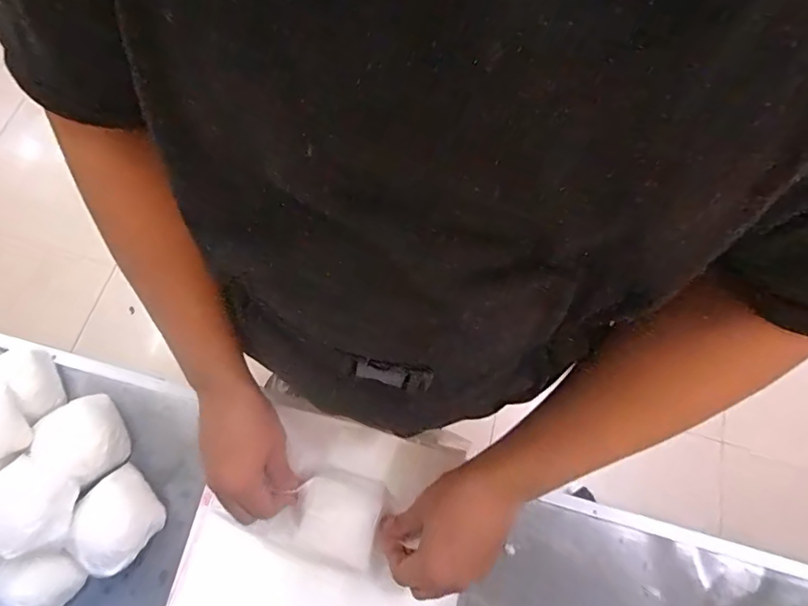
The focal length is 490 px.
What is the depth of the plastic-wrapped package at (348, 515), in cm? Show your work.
Opposite edges: (363, 477), (334, 566)
Real size ≈ 9.0 cm
Size in pixels = √((363 − 334)² + (566 − 477)²) = 94 px
Depth = focal length × real size / size in pixels = 490 × 9.0 / 94 = 46.9 cm
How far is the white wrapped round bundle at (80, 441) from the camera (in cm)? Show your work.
Opposite edges: (32, 459), (114, 403)
Real size ≈ 10.1 cm
Size in pixels = √((114 − 32)² + (459 − 403)²) = 99 px
Depth = focal length × real size / size in pixels = 490 × 10.1 / 99 = 50.0 cm
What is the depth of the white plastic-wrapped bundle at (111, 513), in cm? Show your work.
Opposite edges: (76, 560), (150, 486)
Real size ≈ 10.0 cm
Size in pixels = √((150 − 76)² + (560 − 486)²) = 105 px
Depth = focal length × real size / size in pixels = 490 × 10.0 / 105 = 46.7 cm
